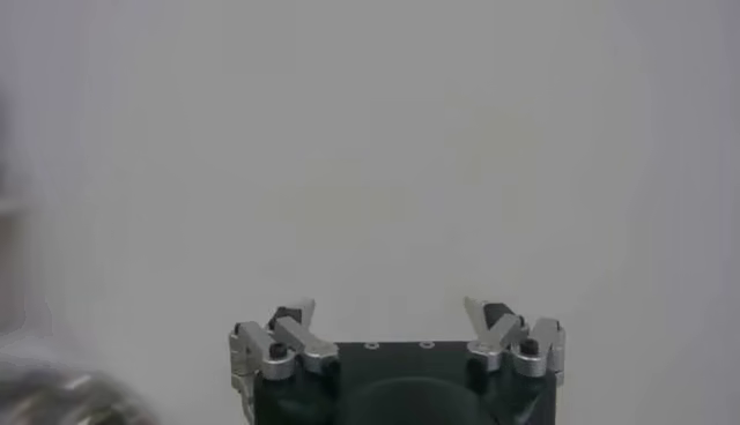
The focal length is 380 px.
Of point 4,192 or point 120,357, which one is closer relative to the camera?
point 120,357

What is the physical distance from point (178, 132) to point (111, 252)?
0.880 feet

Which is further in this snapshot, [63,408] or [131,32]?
[131,32]

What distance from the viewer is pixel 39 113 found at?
82.4 cm

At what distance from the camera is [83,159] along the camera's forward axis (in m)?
0.751

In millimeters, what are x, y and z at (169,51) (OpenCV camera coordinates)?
(-349, -288, 646)

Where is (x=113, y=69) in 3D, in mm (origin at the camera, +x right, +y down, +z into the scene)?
(-497, -288, 723)

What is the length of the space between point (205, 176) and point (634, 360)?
0.612m

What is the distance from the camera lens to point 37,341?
2.367 ft

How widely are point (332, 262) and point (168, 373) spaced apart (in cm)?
36.5

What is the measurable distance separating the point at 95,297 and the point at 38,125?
42.3 cm

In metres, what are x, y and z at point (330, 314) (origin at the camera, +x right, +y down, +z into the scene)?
(-0.056, 0.125, 0.500)

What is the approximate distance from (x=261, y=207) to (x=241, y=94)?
0.176 metres

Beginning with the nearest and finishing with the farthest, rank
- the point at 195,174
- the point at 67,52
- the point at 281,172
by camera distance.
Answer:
the point at 281,172 → the point at 195,174 → the point at 67,52

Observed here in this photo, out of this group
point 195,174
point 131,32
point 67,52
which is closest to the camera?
point 195,174

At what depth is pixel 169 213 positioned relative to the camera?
0.640 m

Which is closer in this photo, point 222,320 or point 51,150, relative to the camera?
point 222,320

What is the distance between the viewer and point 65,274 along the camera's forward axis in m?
0.760

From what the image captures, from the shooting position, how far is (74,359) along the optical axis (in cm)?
69.8

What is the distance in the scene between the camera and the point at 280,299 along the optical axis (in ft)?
1.763

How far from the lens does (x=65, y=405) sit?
0.591 metres

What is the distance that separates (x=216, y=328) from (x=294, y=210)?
228 mm

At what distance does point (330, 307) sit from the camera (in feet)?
1.642
